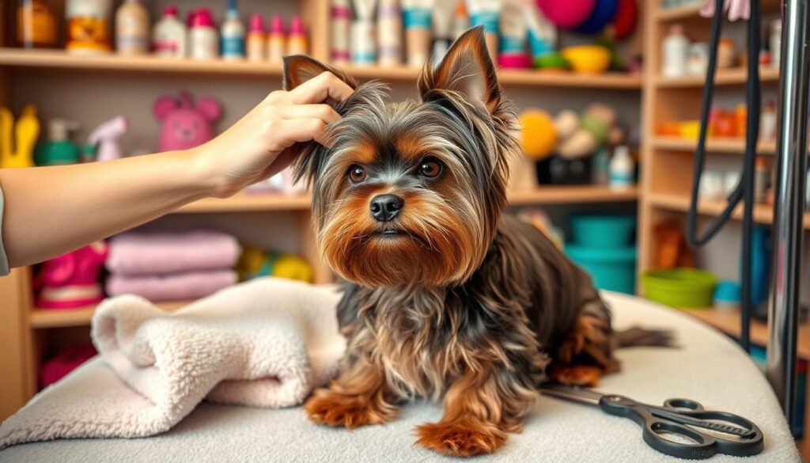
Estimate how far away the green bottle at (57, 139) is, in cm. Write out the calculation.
Edges: (57, 118), (57, 165)
True span ~ 18.1 cm
Span in the image = 165 - 118 = 47 px
Focal length ~ 690 px
Depth = focal length * true span / span in the image = 690 * 18.1 / 47 = 265.7 cm
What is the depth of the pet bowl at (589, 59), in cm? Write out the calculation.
Edges: (561, 54), (610, 54)
True span ~ 24.3 cm
Span in the image = 610 - 561 = 49 px
Depth = focal length * true span / span in the image = 690 * 24.3 / 49 = 342.2 cm
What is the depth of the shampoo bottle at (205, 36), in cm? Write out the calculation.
Edges: (204, 7), (204, 59)
True span ~ 20.9 cm
Span in the image = 59 - 7 = 52 px
Depth = focal length * true span / span in the image = 690 * 20.9 / 52 = 277.3 cm
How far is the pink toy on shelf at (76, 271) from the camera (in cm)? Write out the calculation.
Edges: (36, 275), (102, 275)
True span ~ 24.9 cm
Span in the image = 102 - 36 = 66 px
Depth = focal length * true span / span in the image = 690 * 24.9 / 66 = 260.3 cm
